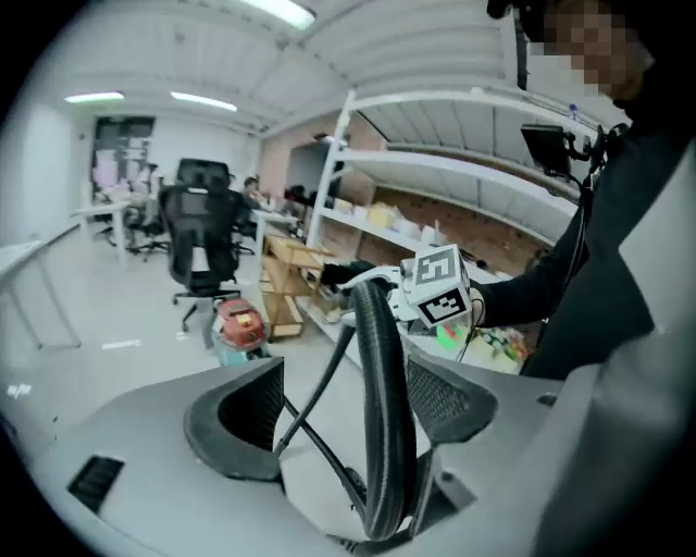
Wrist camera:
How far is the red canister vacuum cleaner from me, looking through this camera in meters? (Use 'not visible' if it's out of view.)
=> 0.7
